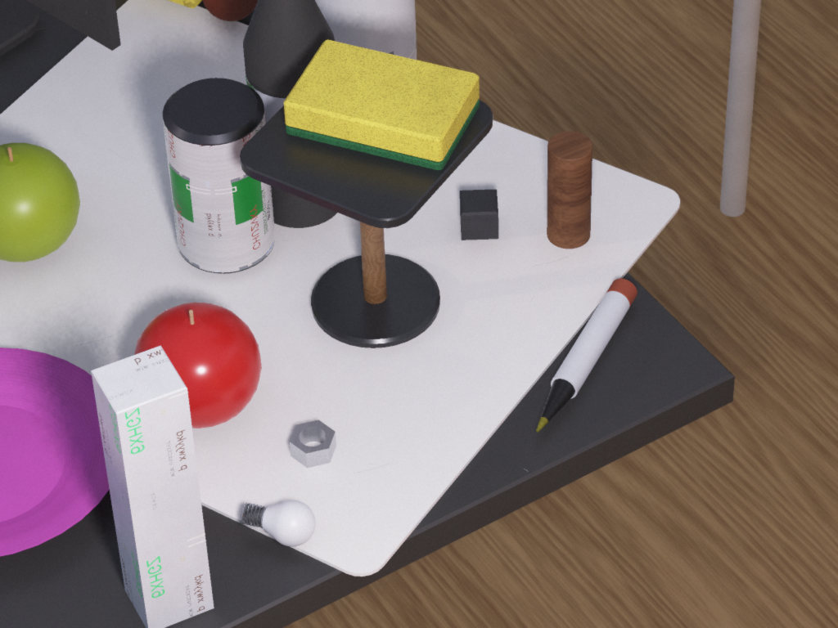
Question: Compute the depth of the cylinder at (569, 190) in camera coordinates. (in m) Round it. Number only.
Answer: 1.8

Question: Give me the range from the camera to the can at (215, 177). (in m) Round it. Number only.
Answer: 1.8

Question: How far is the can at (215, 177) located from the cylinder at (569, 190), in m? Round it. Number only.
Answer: 0.2

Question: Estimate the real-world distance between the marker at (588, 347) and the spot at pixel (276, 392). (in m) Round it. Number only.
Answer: 0.2

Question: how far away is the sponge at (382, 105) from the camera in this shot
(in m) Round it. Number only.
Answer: 1.7

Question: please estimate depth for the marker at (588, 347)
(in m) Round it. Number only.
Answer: 1.8

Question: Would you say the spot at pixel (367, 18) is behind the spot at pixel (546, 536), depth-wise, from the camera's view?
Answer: No.

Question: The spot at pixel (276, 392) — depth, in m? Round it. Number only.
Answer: 1.8

